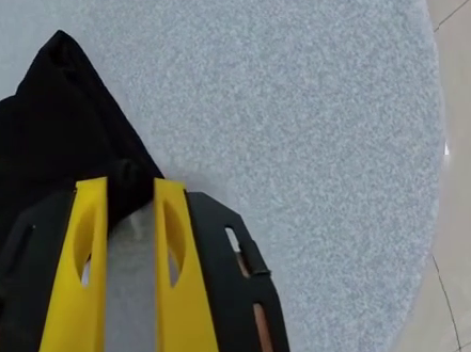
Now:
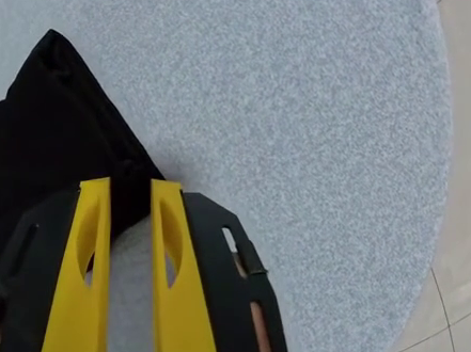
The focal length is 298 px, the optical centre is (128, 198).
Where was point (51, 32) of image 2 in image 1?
[60, 32]
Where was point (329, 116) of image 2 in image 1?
[317, 101]
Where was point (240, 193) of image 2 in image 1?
[231, 180]
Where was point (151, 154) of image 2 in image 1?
[146, 144]
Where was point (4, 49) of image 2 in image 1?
[17, 51]
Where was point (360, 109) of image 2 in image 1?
[347, 92]
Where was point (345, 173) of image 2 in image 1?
[334, 156]
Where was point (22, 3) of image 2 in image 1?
[36, 9]
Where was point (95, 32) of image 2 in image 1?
[99, 33]
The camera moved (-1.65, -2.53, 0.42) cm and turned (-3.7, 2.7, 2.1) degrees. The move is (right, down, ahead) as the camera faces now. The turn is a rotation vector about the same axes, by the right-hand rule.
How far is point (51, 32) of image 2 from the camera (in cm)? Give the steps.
Match in image 1: (60, 32)
Lens distortion: too large to triangulate
Depth by eye ~ 27.1 cm
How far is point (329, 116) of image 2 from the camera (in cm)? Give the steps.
Match in image 1: (317, 101)
Lens distortion: too large to triangulate
Depth by eye ~ 15.9 cm
